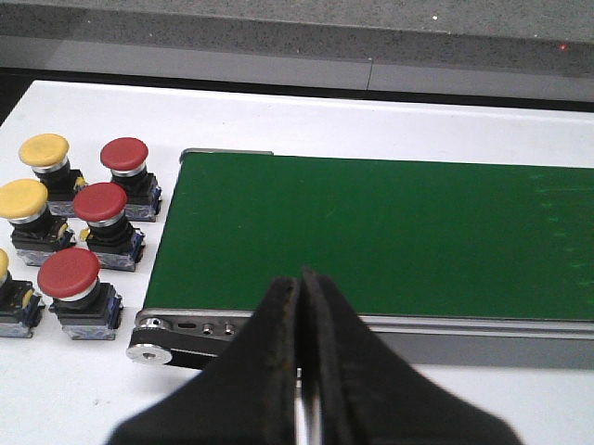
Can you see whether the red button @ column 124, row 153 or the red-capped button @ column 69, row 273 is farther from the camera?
My answer is the red button.
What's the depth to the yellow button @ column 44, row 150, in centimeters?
That's 37.1 cm.
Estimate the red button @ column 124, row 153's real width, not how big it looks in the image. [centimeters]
Looks like 3.7 cm.
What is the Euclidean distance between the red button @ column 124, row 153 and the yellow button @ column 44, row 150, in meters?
Best guess: 0.064 m.
